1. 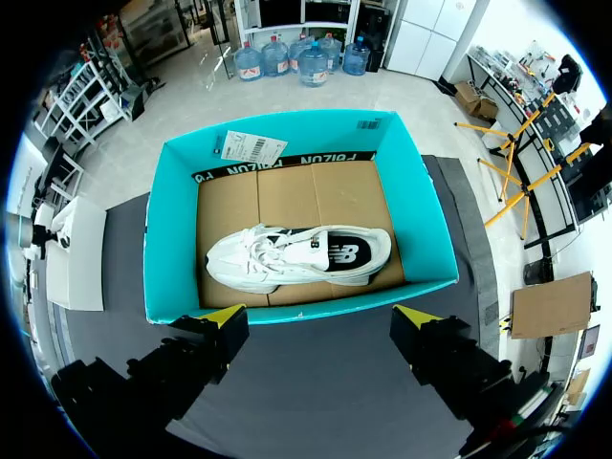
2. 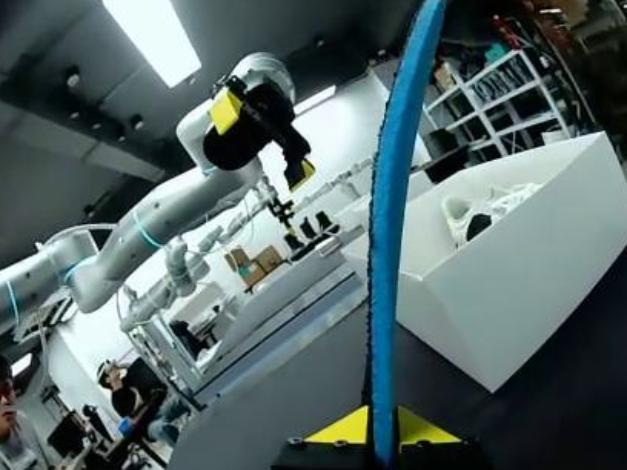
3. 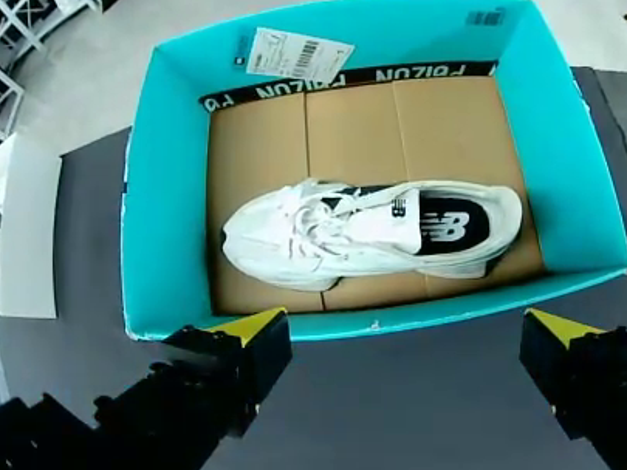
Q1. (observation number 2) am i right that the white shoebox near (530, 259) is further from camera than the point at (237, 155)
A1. no

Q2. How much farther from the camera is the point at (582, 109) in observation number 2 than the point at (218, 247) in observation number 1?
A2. 176.3 cm

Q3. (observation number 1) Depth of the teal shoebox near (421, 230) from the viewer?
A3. 28.1 cm

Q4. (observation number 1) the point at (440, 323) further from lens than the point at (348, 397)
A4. no

